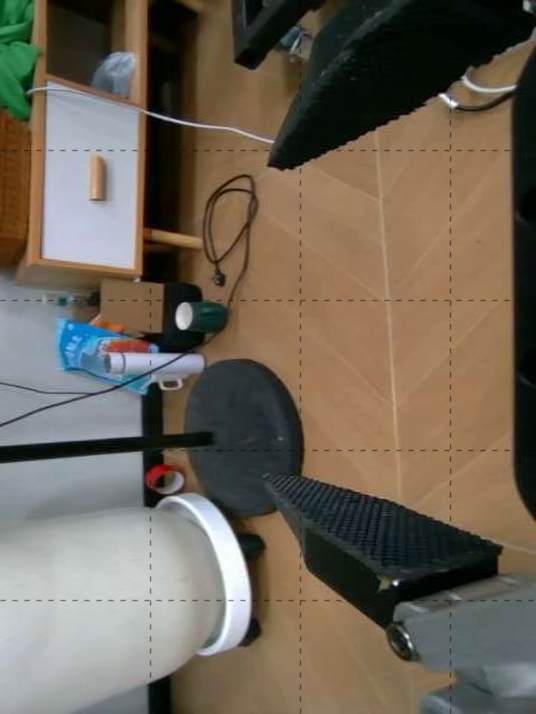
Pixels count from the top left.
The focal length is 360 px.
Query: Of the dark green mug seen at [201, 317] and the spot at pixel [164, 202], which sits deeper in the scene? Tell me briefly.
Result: The spot at pixel [164, 202] lies farther out.
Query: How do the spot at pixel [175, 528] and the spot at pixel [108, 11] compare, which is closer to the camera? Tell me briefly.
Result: The spot at pixel [175, 528], it seems.
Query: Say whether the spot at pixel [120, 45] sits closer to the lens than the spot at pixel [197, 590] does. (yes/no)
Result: No
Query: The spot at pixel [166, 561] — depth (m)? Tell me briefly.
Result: I'd say 0.826 meters.
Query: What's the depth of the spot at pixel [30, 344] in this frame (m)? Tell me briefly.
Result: About 1.197 meters from the camera.
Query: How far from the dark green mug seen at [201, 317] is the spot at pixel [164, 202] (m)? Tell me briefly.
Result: Around 0.618 meters.
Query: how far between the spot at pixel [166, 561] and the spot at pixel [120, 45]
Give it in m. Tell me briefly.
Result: Straight line: 1.536 meters.
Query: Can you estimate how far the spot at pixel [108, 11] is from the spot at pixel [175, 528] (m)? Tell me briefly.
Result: Estimated: 1.690 meters.
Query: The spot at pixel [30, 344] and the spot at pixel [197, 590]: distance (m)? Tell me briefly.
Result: About 0.840 meters.
